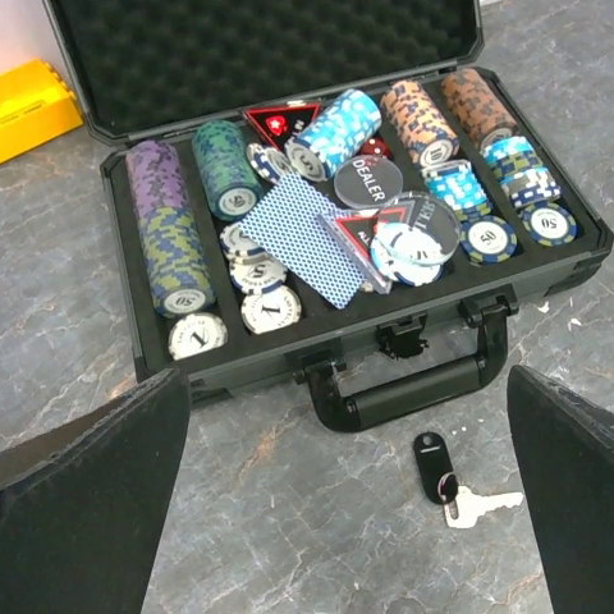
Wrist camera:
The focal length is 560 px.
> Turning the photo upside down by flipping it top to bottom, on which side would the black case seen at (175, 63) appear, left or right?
left
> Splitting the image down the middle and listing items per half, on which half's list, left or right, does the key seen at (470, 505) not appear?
left
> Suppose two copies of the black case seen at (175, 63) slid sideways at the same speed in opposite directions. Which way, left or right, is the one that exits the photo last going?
right
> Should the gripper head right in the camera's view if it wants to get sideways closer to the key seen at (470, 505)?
yes
